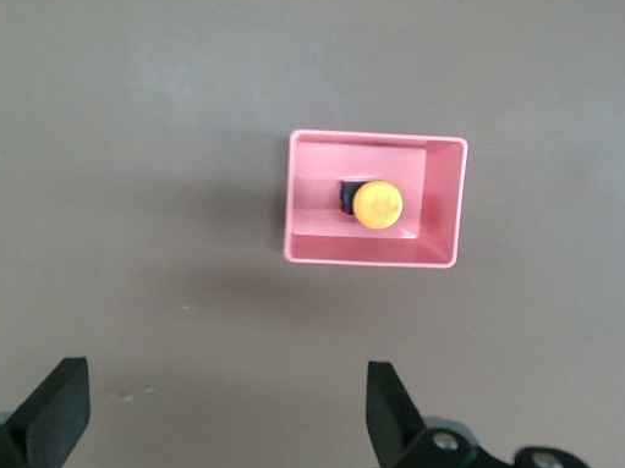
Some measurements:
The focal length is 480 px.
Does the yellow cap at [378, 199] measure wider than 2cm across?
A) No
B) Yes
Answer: B)
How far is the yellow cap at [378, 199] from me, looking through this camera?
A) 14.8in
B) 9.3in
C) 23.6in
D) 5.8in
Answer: A)
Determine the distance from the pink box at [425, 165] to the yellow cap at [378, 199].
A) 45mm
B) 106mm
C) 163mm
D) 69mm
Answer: B)
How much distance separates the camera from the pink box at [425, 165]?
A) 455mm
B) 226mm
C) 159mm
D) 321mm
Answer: A)
